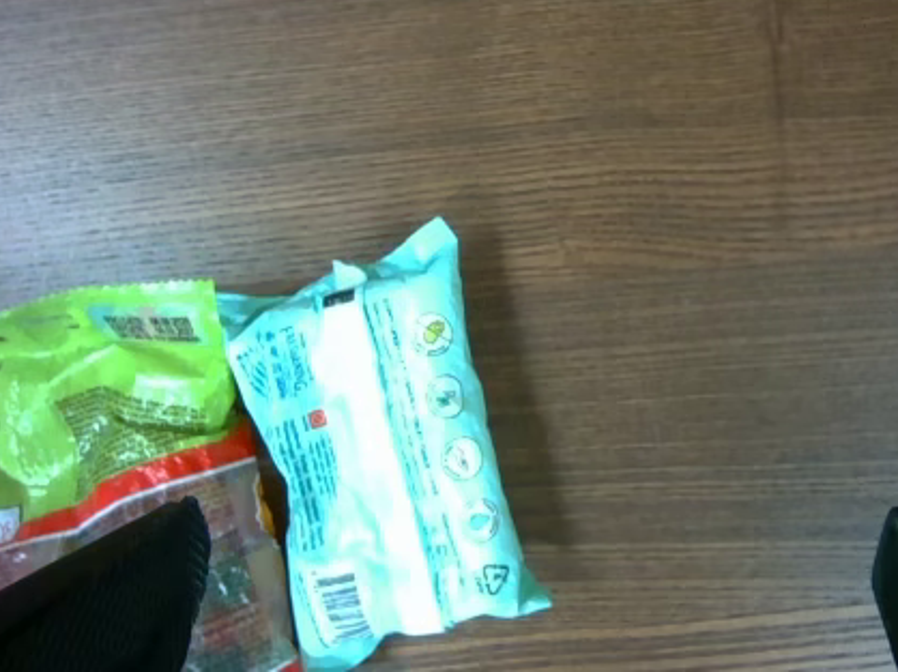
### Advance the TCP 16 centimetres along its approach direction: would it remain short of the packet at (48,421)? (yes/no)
no

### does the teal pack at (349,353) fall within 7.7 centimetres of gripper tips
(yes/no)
no

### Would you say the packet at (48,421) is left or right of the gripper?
left

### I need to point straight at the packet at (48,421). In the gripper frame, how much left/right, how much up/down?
16.2 centimetres left, 6.4 centimetres down

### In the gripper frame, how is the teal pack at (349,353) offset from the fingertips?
5.8 centimetres left, 3.3 centimetres down, 10.7 centimetres forward

